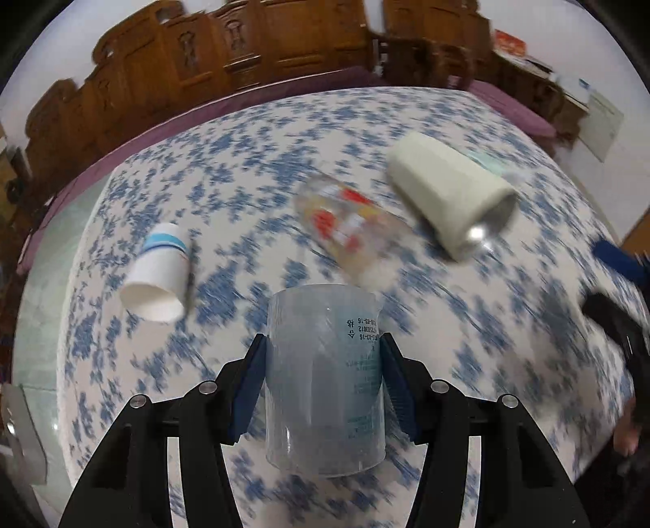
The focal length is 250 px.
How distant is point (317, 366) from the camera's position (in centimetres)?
10.1

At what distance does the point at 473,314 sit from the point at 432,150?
0.530 feet

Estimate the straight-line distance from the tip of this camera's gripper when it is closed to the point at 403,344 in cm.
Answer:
9.4

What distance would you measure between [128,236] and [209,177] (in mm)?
155

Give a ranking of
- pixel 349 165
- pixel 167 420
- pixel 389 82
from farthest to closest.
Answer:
pixel 389 82
pixel 349 165
pixel 167 420

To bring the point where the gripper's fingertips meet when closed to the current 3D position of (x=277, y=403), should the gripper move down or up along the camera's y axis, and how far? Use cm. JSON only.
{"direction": "down", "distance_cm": 2.2}

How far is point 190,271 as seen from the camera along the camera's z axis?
0.247 metres

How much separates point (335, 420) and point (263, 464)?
0.122m

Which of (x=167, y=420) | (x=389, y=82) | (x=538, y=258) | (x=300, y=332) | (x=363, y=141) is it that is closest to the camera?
(x=167, y=420)

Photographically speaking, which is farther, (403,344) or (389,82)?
(389,82)

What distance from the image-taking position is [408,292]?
0.216 meters

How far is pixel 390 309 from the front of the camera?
0.210 metres

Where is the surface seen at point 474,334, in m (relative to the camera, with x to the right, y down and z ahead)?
(0.134, 0.052, 0.191)

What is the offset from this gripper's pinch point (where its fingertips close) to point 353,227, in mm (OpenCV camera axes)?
(22, -71, 52)

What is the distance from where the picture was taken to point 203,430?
0.177 feet

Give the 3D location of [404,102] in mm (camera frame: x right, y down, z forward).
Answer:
(170, -372, 420)

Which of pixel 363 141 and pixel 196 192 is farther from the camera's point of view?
pixel 363 141

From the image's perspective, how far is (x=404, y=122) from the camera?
369 mm

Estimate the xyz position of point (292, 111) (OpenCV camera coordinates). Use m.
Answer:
(-0.063, -0.323, 0.412)

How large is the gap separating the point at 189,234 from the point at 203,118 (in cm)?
76.8

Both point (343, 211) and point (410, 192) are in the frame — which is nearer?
point (343, 211)

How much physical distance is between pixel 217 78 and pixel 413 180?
111.4 cm

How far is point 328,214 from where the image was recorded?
0.198 metres

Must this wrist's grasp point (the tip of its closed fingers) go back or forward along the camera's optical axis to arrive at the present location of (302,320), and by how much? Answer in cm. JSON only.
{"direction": "back", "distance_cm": 2.1}

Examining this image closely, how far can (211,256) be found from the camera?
9.96 inches

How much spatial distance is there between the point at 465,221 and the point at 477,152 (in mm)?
270

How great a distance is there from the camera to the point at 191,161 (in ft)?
1.180
